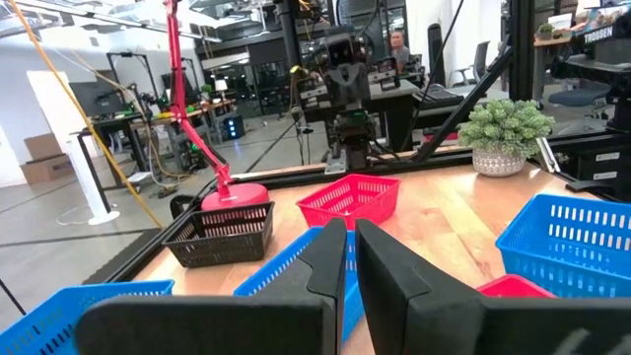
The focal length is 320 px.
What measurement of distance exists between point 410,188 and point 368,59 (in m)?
0.260

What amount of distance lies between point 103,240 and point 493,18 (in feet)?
15.027

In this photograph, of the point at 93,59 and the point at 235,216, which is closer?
the point at 235,216

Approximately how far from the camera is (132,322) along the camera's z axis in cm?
3.5

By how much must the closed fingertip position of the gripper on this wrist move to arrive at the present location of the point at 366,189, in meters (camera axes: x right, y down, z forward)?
(0.079, -0.002, 0.481)

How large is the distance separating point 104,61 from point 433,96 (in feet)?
15.852

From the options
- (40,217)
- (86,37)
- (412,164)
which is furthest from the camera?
(86,37)

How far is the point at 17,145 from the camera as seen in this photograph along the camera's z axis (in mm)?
4307

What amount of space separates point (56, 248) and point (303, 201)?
3.159 m

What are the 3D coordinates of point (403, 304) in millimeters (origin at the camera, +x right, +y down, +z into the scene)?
(16, 23, 60)

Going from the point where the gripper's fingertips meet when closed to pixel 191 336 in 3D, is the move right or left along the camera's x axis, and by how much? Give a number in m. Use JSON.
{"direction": "left", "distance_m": 0.024}

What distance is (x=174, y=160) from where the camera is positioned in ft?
15.660

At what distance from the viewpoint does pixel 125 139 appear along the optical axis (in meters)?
4.023

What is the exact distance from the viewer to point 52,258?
8.372ft

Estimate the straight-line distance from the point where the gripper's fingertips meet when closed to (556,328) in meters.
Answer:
0.076

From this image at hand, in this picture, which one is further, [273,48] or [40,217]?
[273,48]

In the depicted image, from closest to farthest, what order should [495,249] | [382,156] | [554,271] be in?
1. [554,271]
2. [495,249]
3. [382,156]

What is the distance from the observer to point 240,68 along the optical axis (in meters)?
4.648

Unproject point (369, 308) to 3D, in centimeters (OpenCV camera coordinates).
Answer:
(1.4, 3.4, 8.6)

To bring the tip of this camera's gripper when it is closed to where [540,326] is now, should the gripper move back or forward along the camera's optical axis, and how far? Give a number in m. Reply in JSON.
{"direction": "back", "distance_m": 0.074}

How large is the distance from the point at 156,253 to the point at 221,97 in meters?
4.479

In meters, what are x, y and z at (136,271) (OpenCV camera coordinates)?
(-0.282, 0.141, 0.492)

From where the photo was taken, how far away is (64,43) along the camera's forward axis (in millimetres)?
4063

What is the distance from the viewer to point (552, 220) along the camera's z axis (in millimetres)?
396

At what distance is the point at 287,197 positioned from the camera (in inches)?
28.06

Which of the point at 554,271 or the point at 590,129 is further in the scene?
the point at 590,129

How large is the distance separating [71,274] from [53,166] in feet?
10.693
